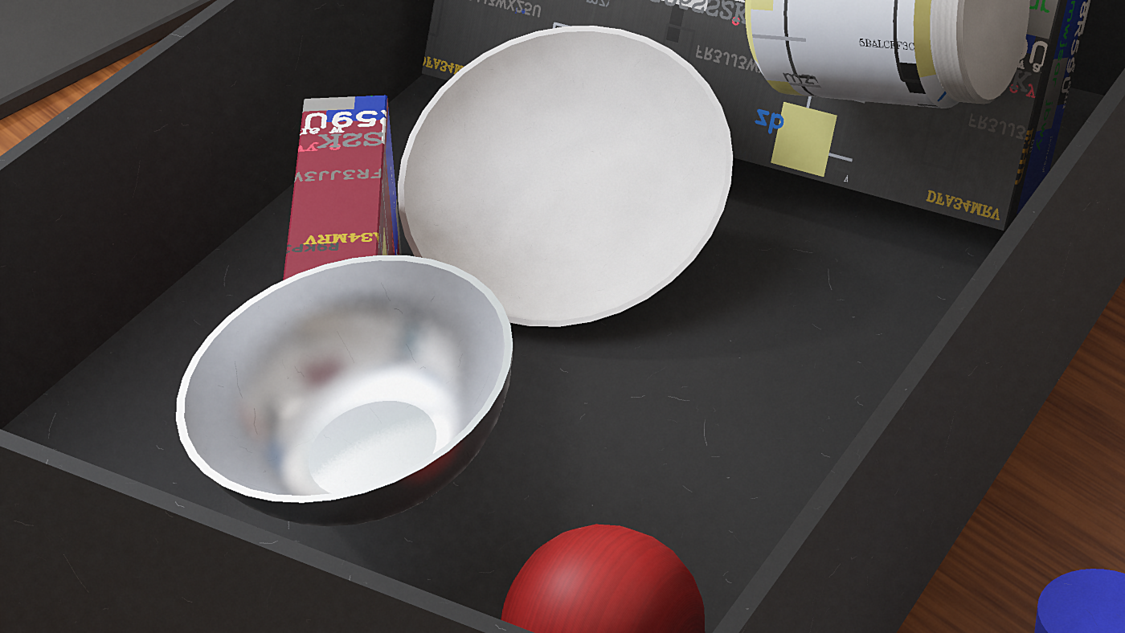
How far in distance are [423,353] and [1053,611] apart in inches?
10.21

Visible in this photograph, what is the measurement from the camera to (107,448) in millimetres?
1000

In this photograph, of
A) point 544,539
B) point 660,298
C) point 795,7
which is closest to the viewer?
point 544,539

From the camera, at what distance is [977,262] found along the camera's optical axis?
3.578ft

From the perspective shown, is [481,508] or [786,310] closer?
[481,508]

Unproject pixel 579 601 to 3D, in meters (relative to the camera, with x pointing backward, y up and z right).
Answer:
(-0.810, -0.100, 0.006)

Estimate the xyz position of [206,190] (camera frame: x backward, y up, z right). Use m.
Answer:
(-1.101, 0.060, -0.169)

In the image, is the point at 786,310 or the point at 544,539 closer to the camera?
the point at 544,539

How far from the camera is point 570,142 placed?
1116mm

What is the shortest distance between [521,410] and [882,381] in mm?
160

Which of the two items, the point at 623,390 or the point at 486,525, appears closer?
the point at 486,525

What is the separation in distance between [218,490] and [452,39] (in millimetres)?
319

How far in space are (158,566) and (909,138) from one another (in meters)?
0.445

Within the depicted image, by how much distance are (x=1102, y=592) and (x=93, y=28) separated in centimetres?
68.8

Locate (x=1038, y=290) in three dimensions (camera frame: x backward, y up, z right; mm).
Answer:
(-946, 11, 194)

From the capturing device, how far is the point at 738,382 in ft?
3.354

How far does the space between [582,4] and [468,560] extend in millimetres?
340

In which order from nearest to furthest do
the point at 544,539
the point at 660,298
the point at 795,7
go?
the point at 544,539 → the point at 795,7 → the point at 660,298

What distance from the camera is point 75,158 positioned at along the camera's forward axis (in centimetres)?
100.6

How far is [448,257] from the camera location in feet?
3.563

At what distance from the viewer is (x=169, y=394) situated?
1.029 m

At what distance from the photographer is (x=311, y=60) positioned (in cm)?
114.9

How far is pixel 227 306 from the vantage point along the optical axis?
1.082 meters
